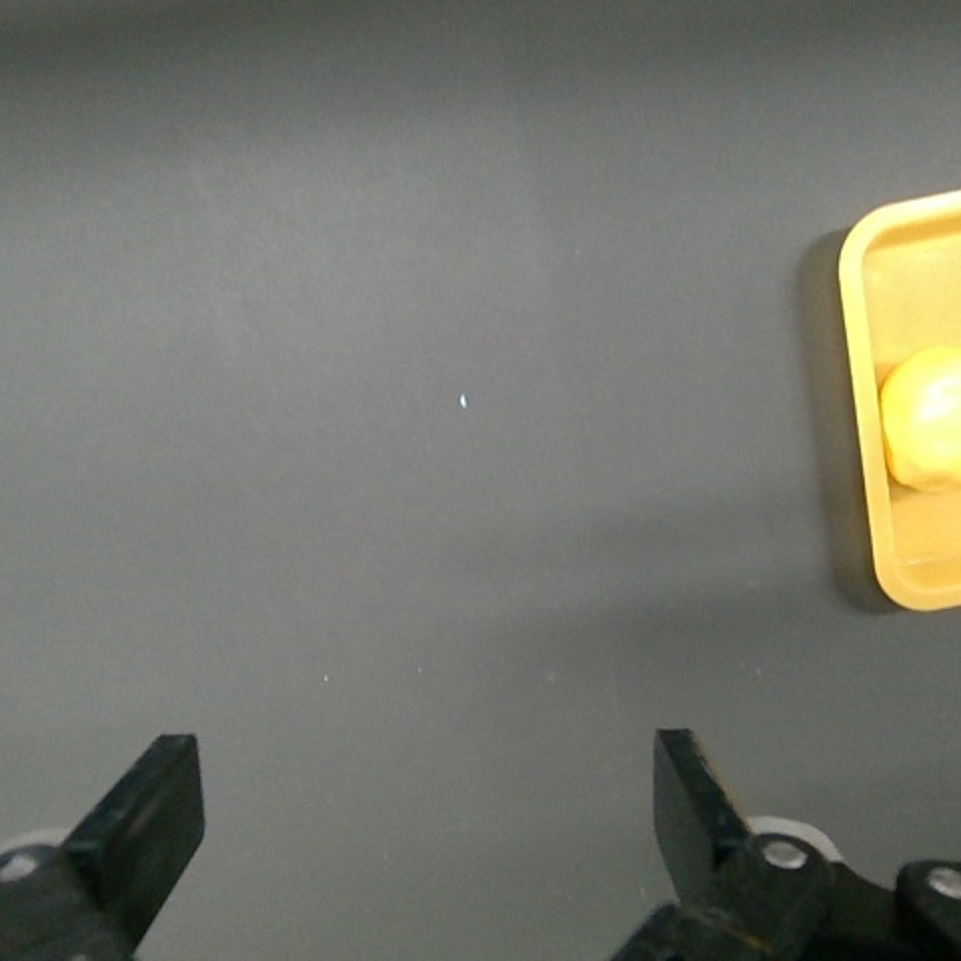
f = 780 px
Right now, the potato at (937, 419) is 0.437m from the gripper tips.
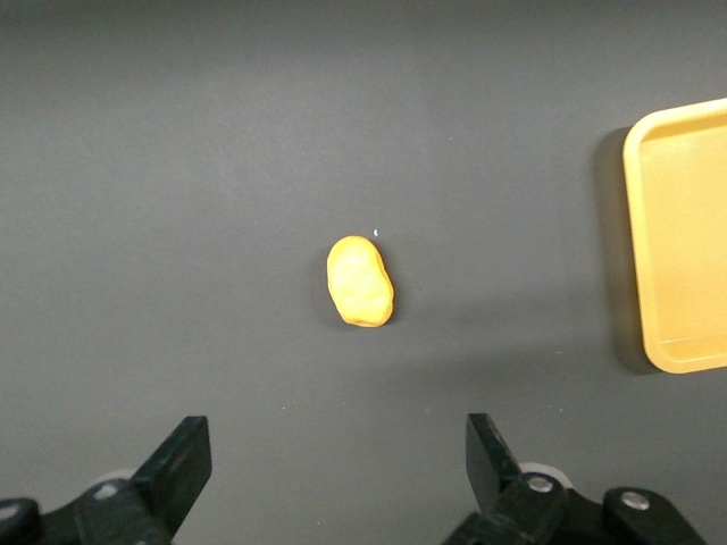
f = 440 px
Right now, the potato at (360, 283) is 0.258m from the gripper tips.
